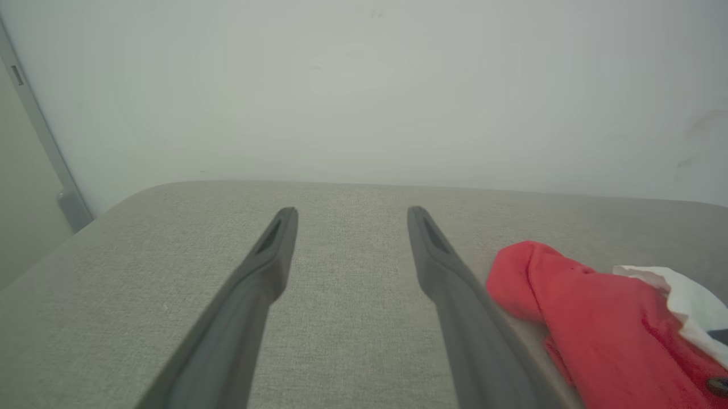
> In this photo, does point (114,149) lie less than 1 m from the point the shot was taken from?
yes
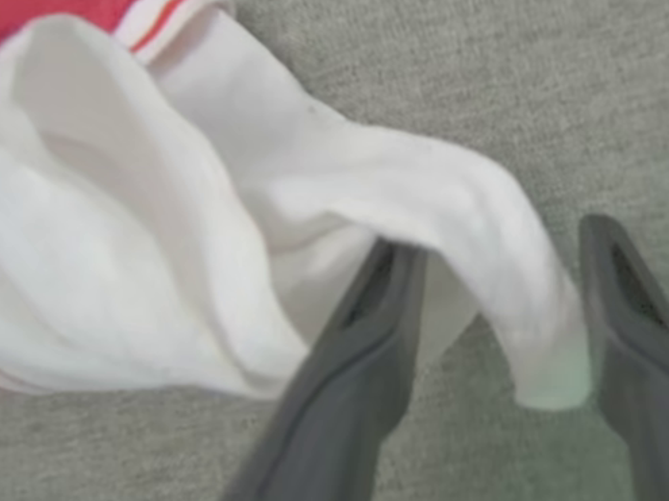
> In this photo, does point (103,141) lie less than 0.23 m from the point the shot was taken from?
yes
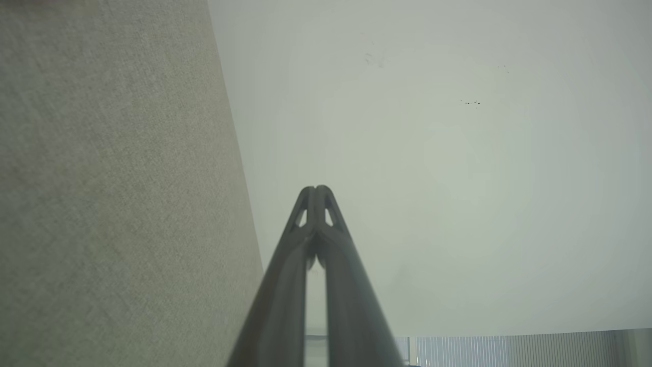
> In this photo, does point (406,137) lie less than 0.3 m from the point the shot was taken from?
no
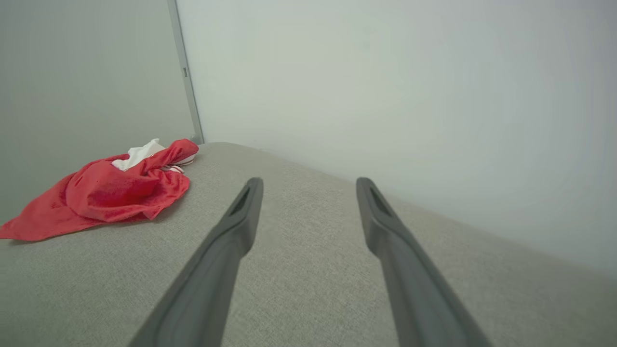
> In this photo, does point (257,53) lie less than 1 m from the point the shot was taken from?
yes
